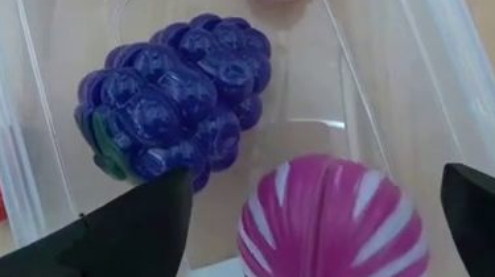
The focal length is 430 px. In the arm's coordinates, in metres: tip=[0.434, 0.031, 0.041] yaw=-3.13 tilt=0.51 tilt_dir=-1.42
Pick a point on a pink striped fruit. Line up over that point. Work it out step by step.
Pink striped fruit: at (333, 252)
Going straight down, the gripper lands at: (316, 181)
Gap right in the image ≈ 0.004 m
Gap up in the image ≈ -0.018 m
Image right, in the arm's axes = (cos(yaw), sin(yaw)) = (cos(-3.13), sin(-3.13)) = (-1.000, -0.012)
Image up, in the arm's axes = (-sin(yaw), cos(yaw)) = (0.012, -1.000)
Move = gap right · image right + gap up · image up = 0.004 · (-1.000, -0.012) + (-0.018) · (0.012, -1.000) = (-0.004, 0.018) m
New position = tip + move = (0.434, 0.031) + (-0.004, 0.018) = (0.430, 0.049) m
Distance to move = √((-0.004)² + 0.018²) = 0.018 m
Lined up before the move (within 0.02 m)? 0.018 < 0.02, so yes
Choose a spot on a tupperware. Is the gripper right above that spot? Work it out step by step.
Tupperware: at (383, 98)
Going straight down, the gripper lands at: (316, 181)
Gap right in the image ≈ 0.025 m
Gap up in the image ≈ 0.029 m
Image right, in the arm's axes = (cos(yaw), sin(yaw)) = (cos(-3.13), sin(-3.13)) = (-1.000, -0.012)
Image up, in the arm's axes = (-sin(yaw), cos(yaw)) = (0.012, -1.000)
Move = gap right · image right + gap up · image up = 0.025 · (-1.000, -0.012) + 0.029 · (0.012, -1.000) = (-0.025, -0.029) m
New position = tip + move = (0.434, 0.031) + (-0.025, -0.029) = (0.409, 0.002) m
Distance to move = √((-0.025)² + (-0.029)²) = 0.038 m
Lined up (within 0.02 m)? 0.038 ≥ 0.02, so no
